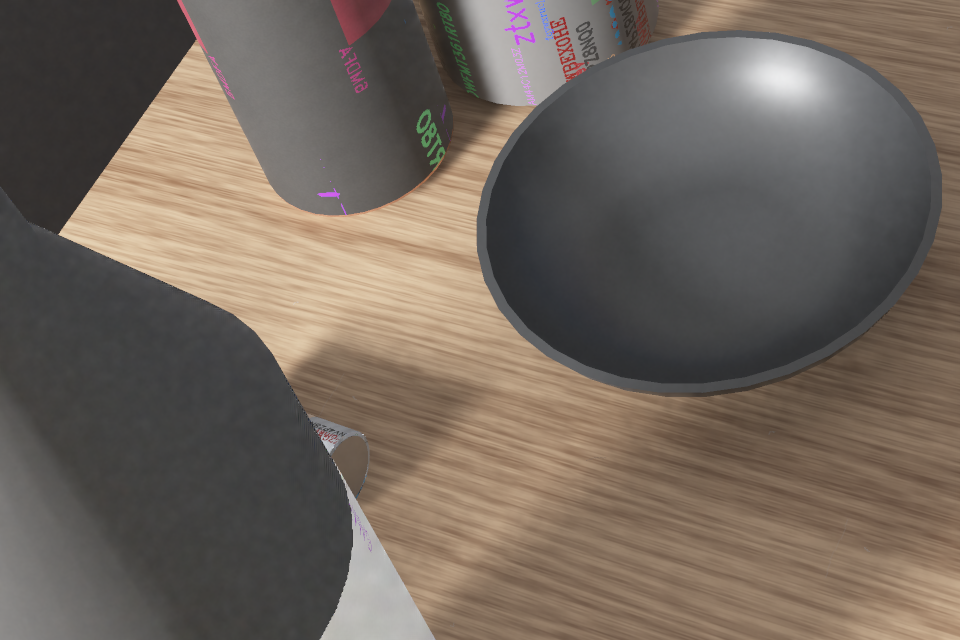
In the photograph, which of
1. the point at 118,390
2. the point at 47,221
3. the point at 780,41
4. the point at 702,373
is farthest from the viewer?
the point at 47,221

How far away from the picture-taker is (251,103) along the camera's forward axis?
542 mm

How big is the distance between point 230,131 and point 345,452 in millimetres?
163

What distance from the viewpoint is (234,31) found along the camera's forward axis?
0.513 meters

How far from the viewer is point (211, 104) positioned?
0.630m

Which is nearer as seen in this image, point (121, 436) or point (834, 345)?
point (121, 436)

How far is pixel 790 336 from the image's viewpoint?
50.7cm

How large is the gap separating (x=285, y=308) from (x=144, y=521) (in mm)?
291

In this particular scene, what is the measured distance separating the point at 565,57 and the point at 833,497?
0.565 ft

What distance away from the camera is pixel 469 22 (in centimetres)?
56.0

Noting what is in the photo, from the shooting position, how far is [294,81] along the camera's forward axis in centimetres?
52.7

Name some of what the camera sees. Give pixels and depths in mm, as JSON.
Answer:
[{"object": "bowl", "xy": [709, 213], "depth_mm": 543}]

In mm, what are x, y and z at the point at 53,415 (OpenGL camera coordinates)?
(-64, -14, -266)

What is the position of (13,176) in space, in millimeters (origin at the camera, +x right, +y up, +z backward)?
(-218, 67, -830)

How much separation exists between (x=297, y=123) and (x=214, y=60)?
0.031 m

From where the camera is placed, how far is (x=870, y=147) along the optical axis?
20.76 inches

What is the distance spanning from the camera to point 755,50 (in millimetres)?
546

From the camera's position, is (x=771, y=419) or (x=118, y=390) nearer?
(x=118, y=390)
